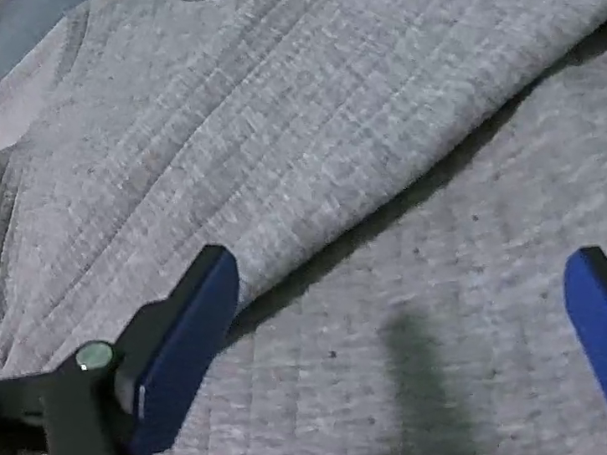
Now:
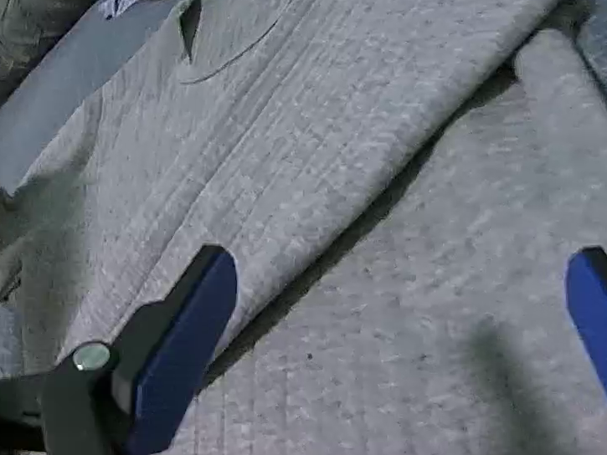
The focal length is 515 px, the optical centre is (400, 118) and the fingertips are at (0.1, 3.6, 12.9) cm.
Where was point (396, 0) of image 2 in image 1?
out of view
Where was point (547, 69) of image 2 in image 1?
out of view
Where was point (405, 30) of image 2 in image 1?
out of view
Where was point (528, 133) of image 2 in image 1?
out of view
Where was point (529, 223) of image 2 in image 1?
out of view
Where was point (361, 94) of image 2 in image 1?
[418, 30]
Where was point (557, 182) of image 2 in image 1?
out of view
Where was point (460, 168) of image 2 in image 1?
[555, 137]
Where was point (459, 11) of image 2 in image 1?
out of view
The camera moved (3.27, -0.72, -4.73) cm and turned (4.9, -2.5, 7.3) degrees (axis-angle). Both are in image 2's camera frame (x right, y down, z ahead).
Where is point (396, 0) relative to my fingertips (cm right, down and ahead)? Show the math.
Match in image 1: out of view, so can't triangulate
Depth by eye ≈ 28.6 cm
Right of the camera = (x − centre x) × depth / focal length = (396 − 400) × 28.6 / 515 = -0.2 cm
Down from the camera = (y − centre y) × depth / focal length = (0 − 118) × 28.6 / 515 = -6.6 cm
Offset = (right, down, depth) − fingertips = (-0.2, -6.6, 28.6) − (0.1, 3.6, 12.9) = (-0.3, -10.2, 15.7) cm
Between the fingers? no
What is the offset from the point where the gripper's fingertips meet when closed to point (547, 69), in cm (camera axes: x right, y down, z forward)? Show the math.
Match in image 1: out of view, so can't triangulate
Depth by eye ≈ 19.7 cm
Right of the camera ≈ 5.8 cm
Down from the camera ≈ -2.0 cm
Offset = (right, down, depth) − fingertips = (5.8, -2.0, 19.7) − (0.1, 3.6, 12.9) = (5.7, -5.6, 6.8) cm
Between the fingers? no
